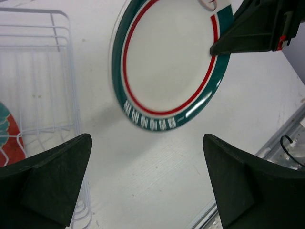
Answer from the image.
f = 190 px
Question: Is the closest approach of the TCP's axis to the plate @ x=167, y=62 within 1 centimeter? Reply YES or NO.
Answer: NO

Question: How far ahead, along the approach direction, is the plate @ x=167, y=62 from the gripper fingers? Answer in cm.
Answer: 13.7

